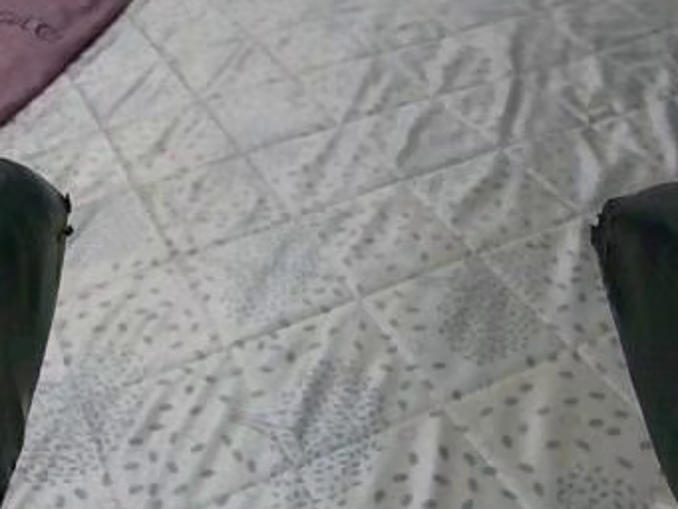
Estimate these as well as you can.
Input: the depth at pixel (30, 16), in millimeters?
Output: The camera is 865 mm from pixel (30, 16).
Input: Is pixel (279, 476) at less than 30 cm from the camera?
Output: no
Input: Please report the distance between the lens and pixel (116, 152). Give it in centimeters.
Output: Depth: 72.1 cm.
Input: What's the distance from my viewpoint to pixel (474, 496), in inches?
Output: Approximately 18.9 in.
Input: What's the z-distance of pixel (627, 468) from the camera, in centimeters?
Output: 49.4 cm, roughly.
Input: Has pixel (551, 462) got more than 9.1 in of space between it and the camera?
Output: yes
